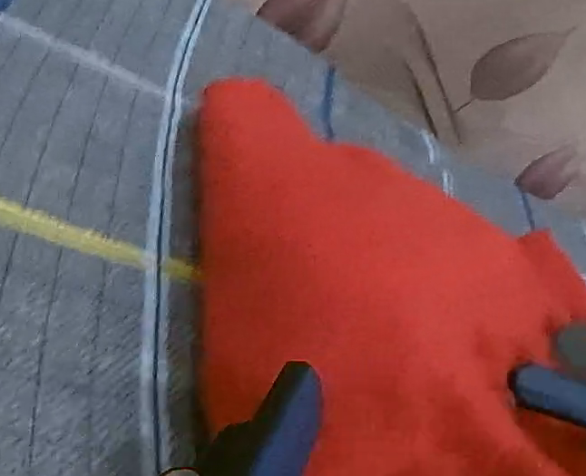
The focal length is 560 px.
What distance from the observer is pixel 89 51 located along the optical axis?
25.3cm

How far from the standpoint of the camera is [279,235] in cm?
19.0

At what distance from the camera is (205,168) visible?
231mm

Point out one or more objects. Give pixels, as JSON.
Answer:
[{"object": "small red garment", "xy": [421, 337]}]

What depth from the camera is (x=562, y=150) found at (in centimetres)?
46.0

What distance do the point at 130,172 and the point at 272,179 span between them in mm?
60

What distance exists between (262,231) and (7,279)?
0.289 feet

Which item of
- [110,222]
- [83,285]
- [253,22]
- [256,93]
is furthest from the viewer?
[253,22]

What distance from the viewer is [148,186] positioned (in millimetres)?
221

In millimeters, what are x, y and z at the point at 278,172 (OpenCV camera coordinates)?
(-6, -25, 216)

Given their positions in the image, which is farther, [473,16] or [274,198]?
[473,16]

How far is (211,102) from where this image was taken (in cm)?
25.5

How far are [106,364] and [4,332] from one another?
0.033 meters

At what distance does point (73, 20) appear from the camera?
0.848 ft

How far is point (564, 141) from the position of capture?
451 millimetres

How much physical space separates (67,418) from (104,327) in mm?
34

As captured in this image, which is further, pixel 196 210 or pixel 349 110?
pixel 349 110

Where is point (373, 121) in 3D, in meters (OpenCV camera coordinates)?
(0.055, -0.083, 0.385)
